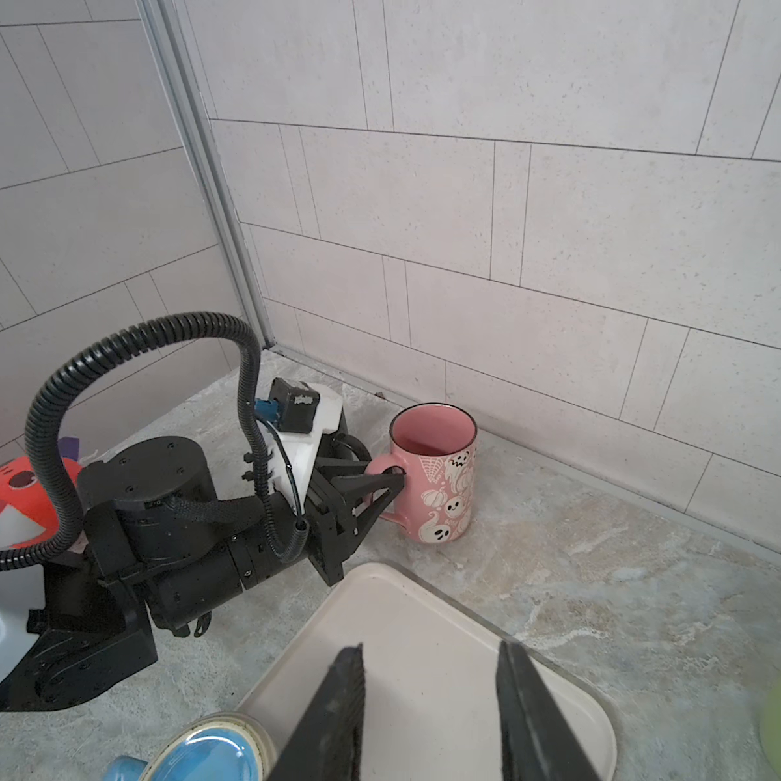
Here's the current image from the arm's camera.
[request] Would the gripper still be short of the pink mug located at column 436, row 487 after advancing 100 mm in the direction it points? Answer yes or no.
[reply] yes
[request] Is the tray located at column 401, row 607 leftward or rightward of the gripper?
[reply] left
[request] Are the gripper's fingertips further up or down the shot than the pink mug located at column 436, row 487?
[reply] down
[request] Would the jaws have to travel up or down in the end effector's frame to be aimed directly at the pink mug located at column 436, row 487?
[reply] down
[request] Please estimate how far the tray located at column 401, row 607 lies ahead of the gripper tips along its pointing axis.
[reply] 249 mm
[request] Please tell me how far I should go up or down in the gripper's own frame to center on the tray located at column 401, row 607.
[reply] 270 mm down
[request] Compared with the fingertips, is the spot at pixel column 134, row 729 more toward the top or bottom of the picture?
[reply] bottom
